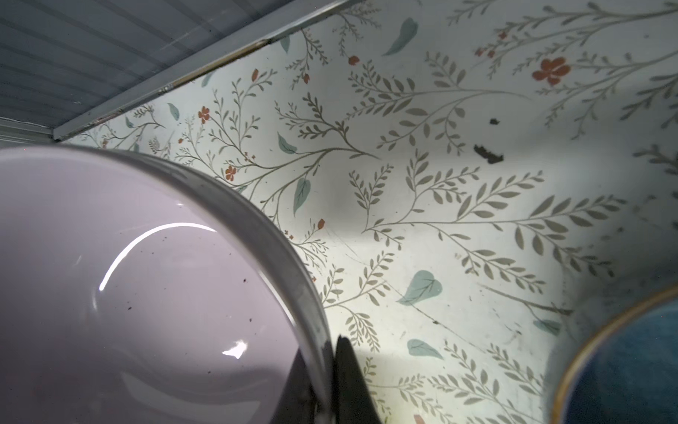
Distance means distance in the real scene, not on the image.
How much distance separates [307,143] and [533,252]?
0.173 meters

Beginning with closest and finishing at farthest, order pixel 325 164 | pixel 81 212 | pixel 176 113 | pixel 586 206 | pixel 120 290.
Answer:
pixel 81 212, pixel 120 290, pixel 586 206, pixel 325 164, pixel 176 113

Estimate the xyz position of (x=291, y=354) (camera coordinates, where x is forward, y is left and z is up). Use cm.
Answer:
(11.2, 2.2, -5.9)

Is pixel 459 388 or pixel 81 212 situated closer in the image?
pixel 81 212

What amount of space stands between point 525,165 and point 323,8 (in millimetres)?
193

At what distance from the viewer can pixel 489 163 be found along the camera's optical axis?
6.29 inches

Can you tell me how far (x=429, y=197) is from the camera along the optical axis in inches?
6.89

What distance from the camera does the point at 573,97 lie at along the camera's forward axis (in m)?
0.143

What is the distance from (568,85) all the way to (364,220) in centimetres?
13.8

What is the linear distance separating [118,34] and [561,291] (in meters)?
0.456

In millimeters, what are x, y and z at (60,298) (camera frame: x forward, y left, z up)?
(107, 126, -37)

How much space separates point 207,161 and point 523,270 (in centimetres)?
29.2

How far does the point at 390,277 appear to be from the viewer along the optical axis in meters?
0.188

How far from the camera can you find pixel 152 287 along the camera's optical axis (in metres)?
0.119

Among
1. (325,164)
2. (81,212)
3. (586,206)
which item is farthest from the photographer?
(325,164)

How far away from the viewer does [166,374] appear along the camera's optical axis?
5.01 inches

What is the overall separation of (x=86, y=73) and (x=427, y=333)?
1.707 ft

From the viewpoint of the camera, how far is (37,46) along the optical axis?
0.275 meters

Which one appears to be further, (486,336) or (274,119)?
(274,119)

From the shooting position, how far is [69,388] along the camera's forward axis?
11.0 cm

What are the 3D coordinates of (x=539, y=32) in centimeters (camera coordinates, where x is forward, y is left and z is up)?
(14.8, -11.4, 9.6)

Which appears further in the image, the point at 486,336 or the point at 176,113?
the point at 176,113

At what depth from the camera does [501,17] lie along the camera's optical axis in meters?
0.155
